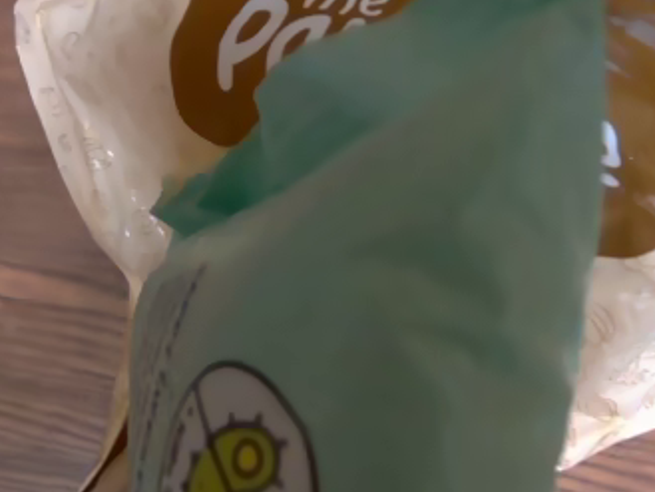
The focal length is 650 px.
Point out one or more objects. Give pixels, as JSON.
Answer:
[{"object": "teal packet", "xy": [365, 317]}]

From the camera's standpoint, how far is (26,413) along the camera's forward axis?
0.233 meters

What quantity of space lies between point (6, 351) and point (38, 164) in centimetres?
6.9

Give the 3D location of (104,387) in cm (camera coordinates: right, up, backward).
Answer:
(-8.2, -5.2, -23.2)

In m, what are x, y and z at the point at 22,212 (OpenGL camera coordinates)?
(-0.107, 0.012, -0.224)

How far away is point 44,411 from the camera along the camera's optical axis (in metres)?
0.233

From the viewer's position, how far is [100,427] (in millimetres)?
234

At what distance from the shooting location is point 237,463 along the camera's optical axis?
0.208 feet

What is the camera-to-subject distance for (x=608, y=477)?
24.3 centimetres

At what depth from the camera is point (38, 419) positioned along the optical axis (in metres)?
0.233

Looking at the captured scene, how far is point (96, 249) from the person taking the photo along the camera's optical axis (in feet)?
0.742

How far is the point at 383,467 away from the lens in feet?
0.191
